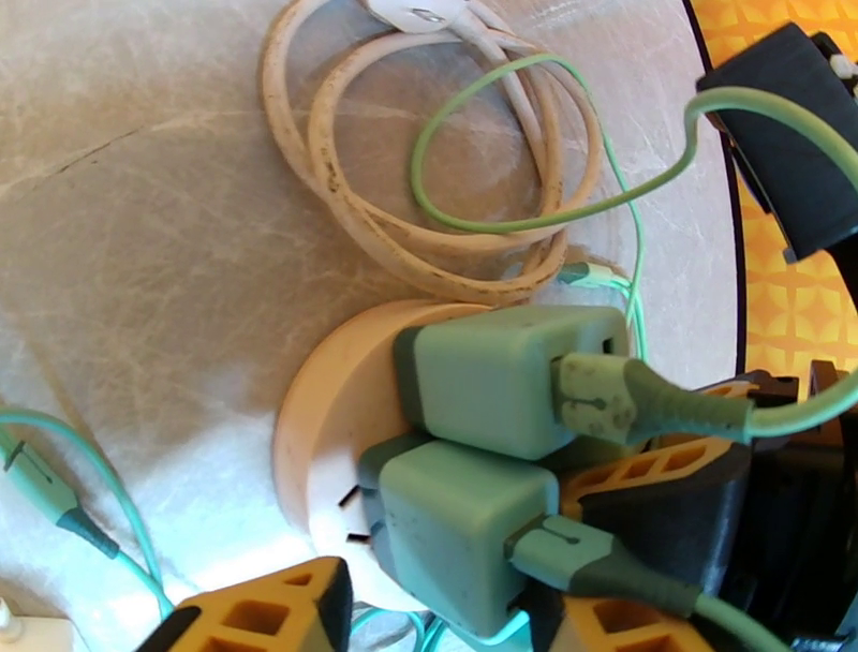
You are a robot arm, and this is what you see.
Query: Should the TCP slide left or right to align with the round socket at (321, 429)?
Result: left
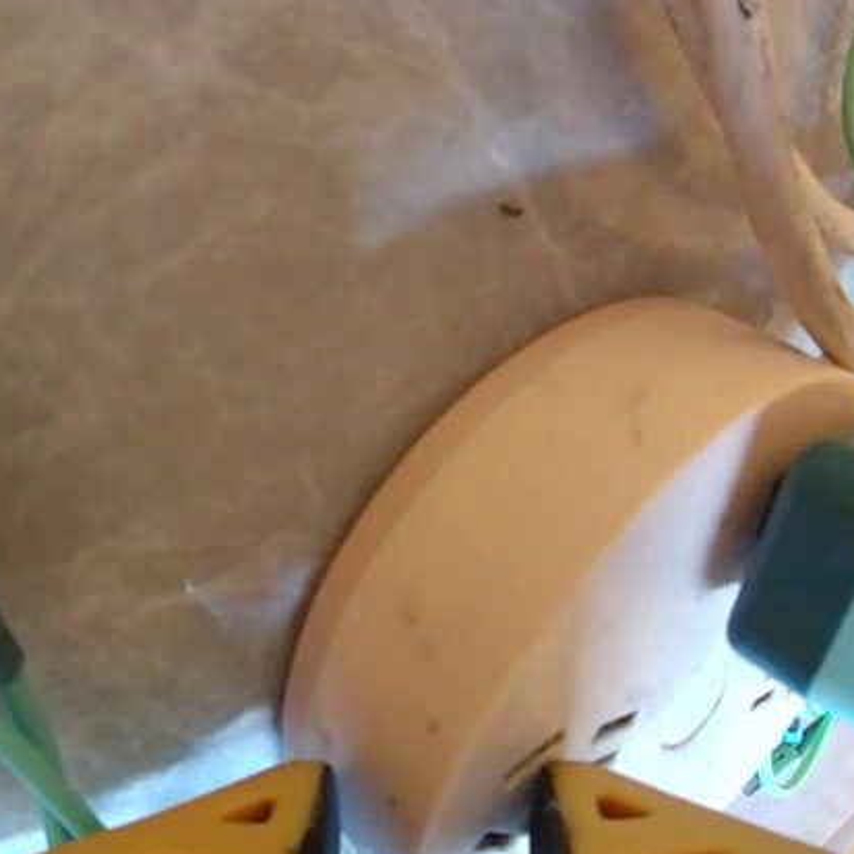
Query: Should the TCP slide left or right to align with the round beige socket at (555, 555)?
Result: right
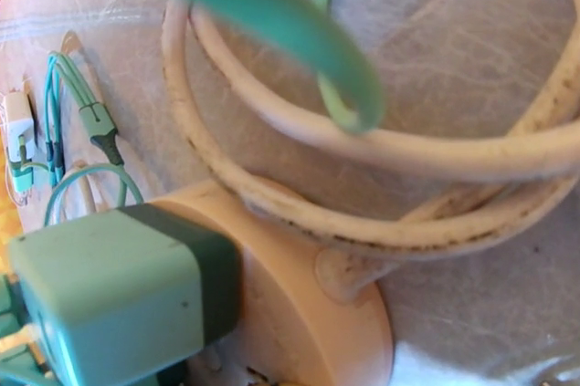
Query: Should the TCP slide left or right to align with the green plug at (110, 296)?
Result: left
